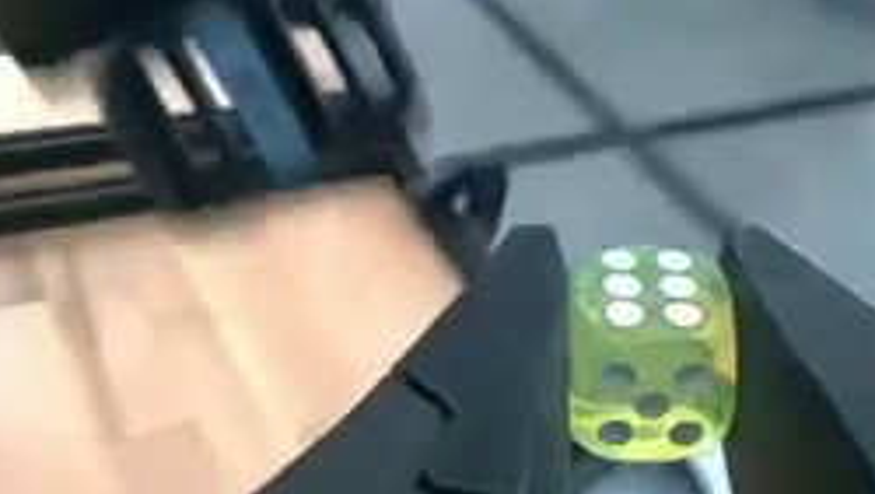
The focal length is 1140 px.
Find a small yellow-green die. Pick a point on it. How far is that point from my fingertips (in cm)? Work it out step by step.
Where the fingertips would meet: pixel (650, 286), depth ≈ 10.9 cm
Small yellow-green die: pixel (652, 348), depth ≈ 9.6 cm
Ahead = object depth - fingertip depth = 9.6 - 10.9 = -1.3 cm
Right of the fingertips ≈ -0.1 cm
Down from the fingertips ≈ 0.3 cm
Distance = √(ahead² + right² + down²) = √((-1.3)² + (-0.1)² + 0.3²) = 1.3 cm
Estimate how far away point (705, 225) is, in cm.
250.6
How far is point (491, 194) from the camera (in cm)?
79.9
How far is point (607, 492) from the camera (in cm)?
44.3
